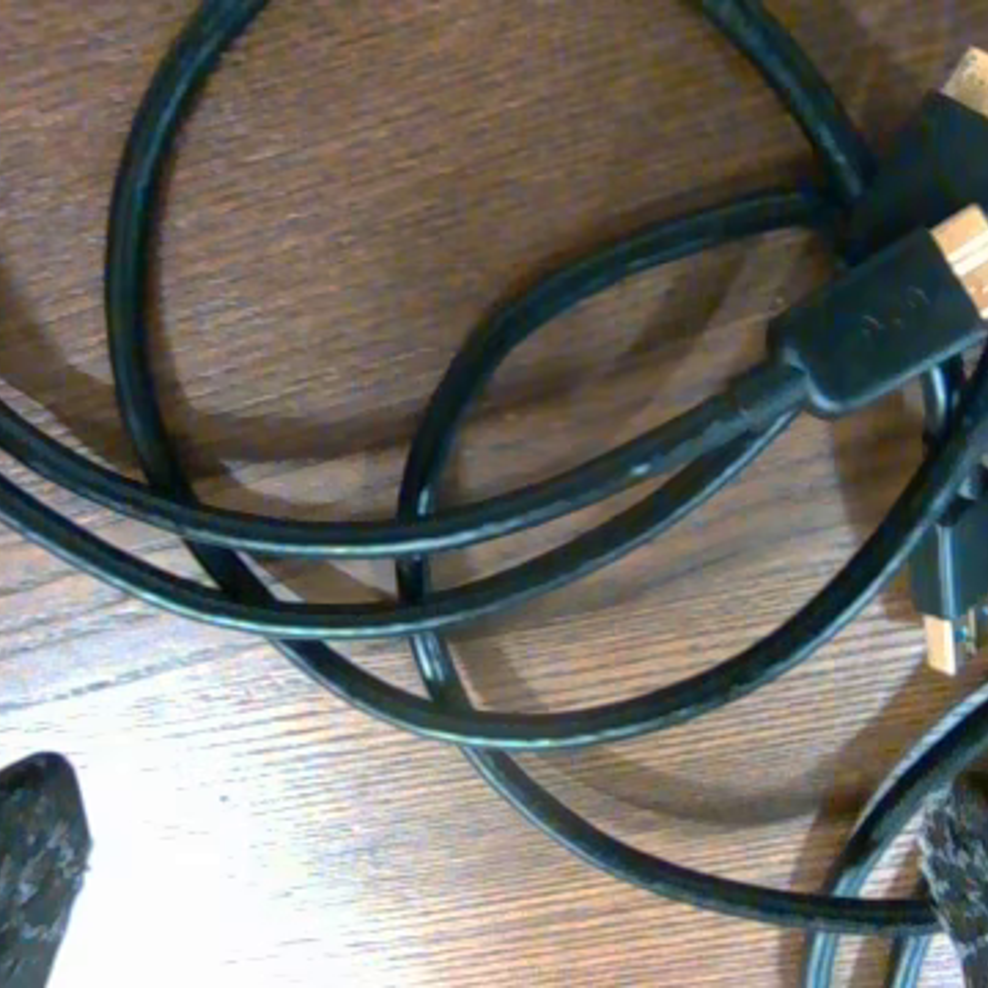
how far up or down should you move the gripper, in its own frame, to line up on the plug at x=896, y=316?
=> up by 1.8 inches
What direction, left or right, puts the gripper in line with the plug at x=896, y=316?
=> right
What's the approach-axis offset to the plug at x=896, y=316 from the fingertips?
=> 1.2 inches
